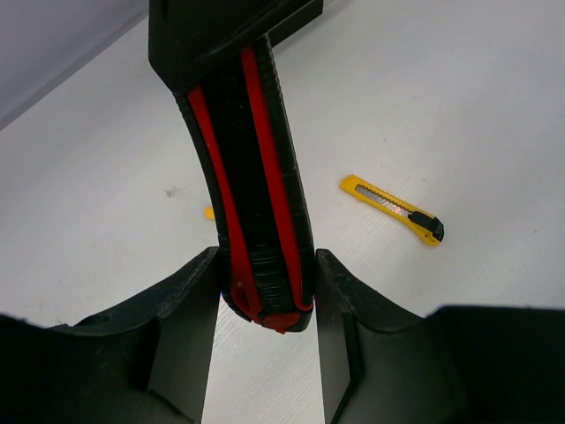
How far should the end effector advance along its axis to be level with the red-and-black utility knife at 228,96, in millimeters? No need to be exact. 10
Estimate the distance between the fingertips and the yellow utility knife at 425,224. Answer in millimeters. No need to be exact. 281
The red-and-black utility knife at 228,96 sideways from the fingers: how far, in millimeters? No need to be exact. 9 to the left
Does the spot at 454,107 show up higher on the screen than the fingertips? yes
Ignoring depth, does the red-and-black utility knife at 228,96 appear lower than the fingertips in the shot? no
